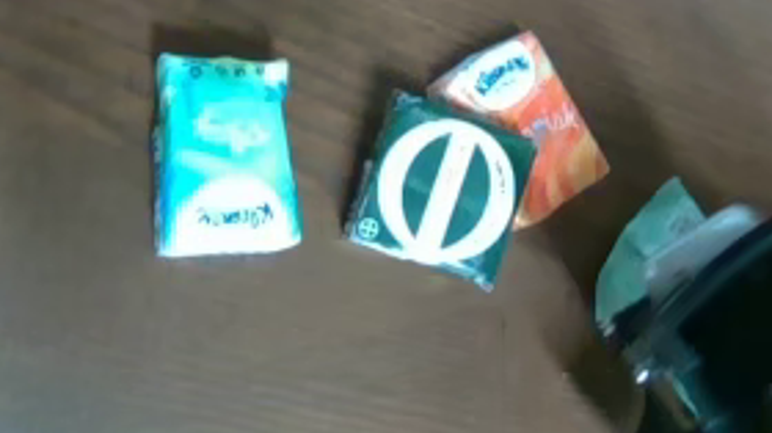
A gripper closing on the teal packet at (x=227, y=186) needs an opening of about 1.9 inches.
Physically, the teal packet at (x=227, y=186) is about 2.9 inches in length.
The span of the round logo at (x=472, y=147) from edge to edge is 2.2 inches.
